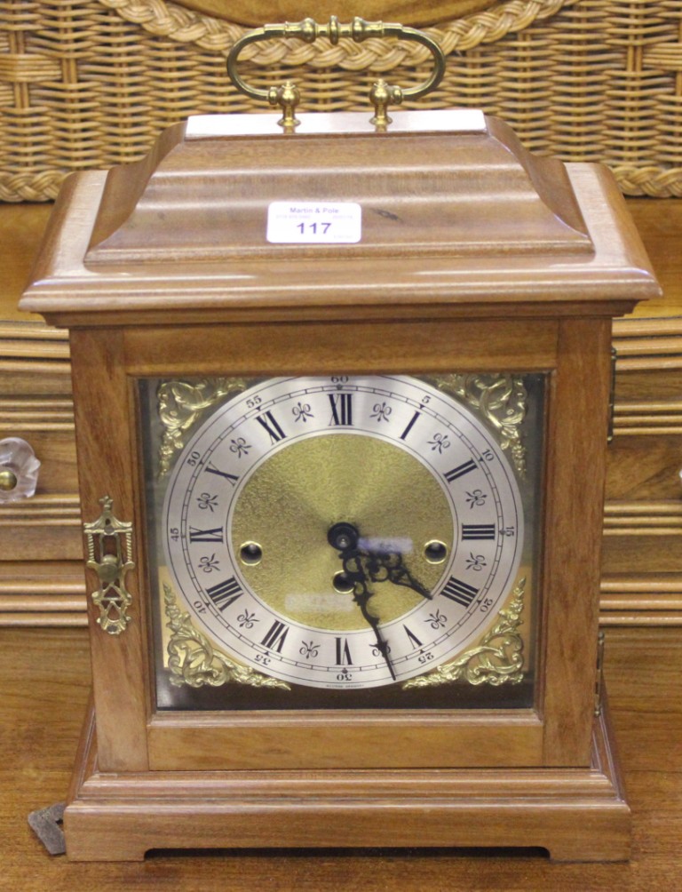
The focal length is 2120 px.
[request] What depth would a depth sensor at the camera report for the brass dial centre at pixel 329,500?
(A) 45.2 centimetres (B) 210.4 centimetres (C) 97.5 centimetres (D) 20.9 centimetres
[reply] C
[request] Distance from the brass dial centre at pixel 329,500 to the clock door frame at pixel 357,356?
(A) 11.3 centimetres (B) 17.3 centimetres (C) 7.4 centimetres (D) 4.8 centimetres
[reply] C
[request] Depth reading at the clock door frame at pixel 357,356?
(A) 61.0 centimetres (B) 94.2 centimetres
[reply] B
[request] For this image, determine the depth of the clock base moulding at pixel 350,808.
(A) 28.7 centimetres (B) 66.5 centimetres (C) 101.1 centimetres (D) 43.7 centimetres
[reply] C
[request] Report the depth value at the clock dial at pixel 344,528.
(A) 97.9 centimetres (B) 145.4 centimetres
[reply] A
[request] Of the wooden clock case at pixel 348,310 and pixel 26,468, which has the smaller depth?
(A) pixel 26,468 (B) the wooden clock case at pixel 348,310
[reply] B
